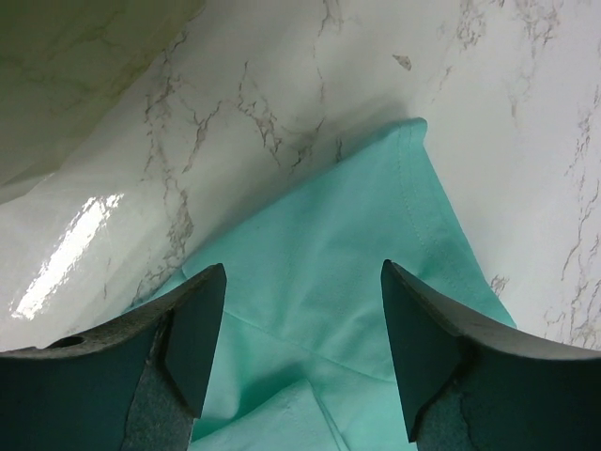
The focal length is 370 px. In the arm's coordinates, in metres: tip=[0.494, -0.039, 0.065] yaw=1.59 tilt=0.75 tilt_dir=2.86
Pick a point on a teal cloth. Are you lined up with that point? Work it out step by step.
Teal cloth: at (303, 317)
Spot straight below the gripper: (279, 248)
Offset right in the image ≈ 0.013 m
Offset up in the image ≈ -0.041 m
Image right, in the arm's axes = (cos(yaw), sin(yaw)) = (cos(1.59), sin(1.59)) = (-0.019, 1.000)
Image up, in the arm's axes = (-sin(yaw), cos(yaw)) = (-1.000, -0.019)
Move = offset right × image right + offset up × image up = 0.013 × (-0.019, 1.000) + (-0.041) × (-1.000, -0.019) = (0.041, 0.014) m
Goal = tip + move = (0.494, -0.039) + (0.041, 0.014) = (0.535, -0.025) m
Length of the move = √(0.041² + 0.014²) = 0.043 m
Lined up (within 0.02 m)? 0.043 ≥ 0.02, so no
